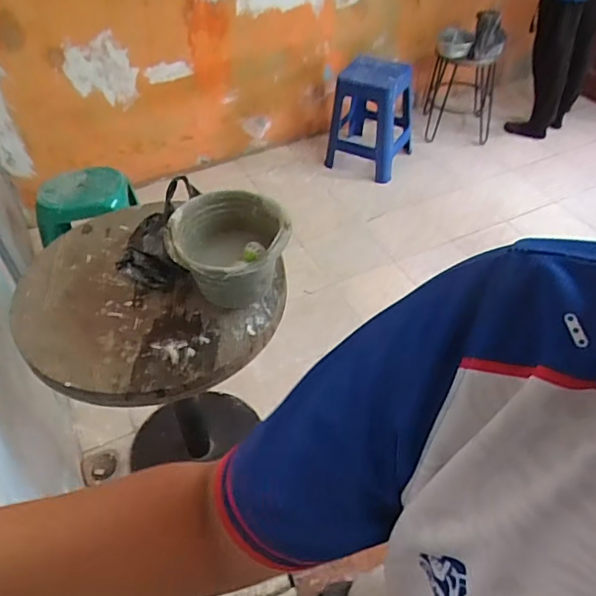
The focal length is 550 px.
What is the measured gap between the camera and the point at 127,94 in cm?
261.1

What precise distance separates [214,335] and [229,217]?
0.253m

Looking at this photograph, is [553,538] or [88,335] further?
[88,335]

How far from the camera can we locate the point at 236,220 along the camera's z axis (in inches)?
46.07

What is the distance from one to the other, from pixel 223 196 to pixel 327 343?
3.292 ft

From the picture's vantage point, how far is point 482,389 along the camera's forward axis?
0.773 ft

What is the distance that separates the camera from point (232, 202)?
45.89 inches

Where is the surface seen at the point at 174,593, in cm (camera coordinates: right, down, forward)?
(-8.2, 19.6, 36.2)

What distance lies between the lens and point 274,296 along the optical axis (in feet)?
3.869

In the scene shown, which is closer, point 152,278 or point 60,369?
point 60,369

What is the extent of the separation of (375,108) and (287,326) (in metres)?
1.330

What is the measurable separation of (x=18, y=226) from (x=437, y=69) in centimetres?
215.6

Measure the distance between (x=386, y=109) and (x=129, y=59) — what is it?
1217 millimetres

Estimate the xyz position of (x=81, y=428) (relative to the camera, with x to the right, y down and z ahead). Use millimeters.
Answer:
(-708, 428, 1790)

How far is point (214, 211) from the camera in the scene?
115.3cm

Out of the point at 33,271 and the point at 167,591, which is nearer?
the point at 167,591

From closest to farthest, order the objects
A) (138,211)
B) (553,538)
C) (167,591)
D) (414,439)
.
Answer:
1. (553,538)
2. (414,439)
3. (167,591)
4. (138,211)

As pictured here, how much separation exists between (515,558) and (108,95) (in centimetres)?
278.2

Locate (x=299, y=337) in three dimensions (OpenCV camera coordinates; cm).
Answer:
(0.7, 14.1, 196.1)

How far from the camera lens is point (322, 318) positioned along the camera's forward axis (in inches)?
81.00

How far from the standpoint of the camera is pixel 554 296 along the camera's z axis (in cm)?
22.8

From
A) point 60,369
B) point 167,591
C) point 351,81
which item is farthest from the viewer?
point 351,81

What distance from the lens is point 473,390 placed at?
0.238 metres
